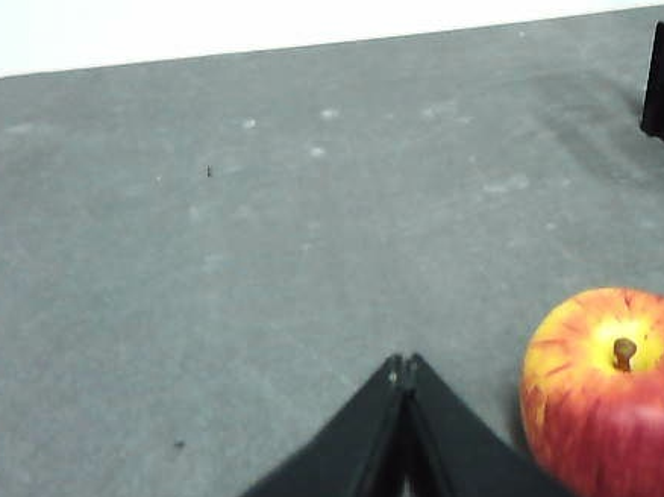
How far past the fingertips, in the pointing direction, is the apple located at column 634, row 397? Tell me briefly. 0.060m more.
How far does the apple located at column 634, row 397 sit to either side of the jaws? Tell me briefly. Best guess: 0.068m to the right.
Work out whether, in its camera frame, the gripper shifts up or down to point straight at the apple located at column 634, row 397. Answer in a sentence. Camera frame says down.
